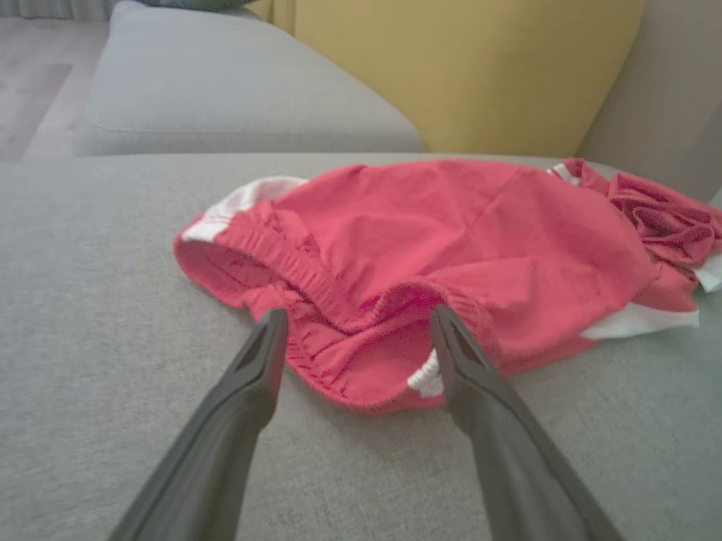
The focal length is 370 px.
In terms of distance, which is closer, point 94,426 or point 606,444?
point 94,426

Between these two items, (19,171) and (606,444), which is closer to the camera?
(606,444)

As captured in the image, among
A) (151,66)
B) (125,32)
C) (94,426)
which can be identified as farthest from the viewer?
(125,32)

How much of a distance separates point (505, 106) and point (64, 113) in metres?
1.483

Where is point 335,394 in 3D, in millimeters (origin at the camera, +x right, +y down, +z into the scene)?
(-11, 54, 156)

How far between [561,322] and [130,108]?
57.7 centimetres

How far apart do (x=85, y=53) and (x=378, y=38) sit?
6.487 feet

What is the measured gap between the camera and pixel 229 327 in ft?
0.620

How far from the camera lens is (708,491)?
177mm

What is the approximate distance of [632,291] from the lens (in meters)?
0.219

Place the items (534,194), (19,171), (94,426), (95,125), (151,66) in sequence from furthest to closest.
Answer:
(151,66), (95,125), (19,171), (534,194), (94,426)

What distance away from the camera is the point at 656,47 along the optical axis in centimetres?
64.3

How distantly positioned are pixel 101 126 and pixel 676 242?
0.653 meters

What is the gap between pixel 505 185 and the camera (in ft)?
0.802

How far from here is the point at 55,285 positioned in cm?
19.1

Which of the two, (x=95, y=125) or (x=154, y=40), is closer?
(x=95, y=125)

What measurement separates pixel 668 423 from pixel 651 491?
0.048 meters

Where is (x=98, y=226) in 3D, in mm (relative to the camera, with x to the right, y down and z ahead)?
(-172, -29, 236)

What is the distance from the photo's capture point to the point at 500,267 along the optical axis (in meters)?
0.198

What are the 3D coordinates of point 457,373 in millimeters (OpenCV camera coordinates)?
(22, 23, 81)

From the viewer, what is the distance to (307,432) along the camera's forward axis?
0.156 m

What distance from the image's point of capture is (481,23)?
1.940ft

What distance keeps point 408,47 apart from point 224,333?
0.777 metres
